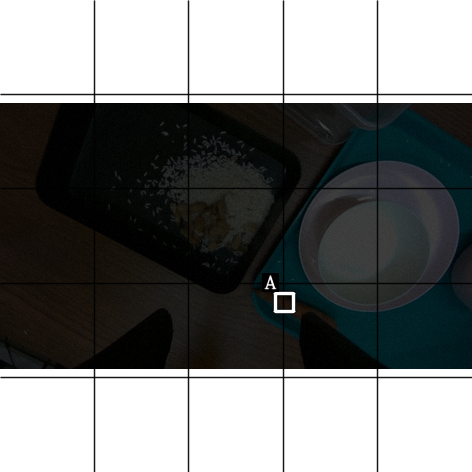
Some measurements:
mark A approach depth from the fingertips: 17.2 cm
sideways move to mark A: right by 6.2 cm
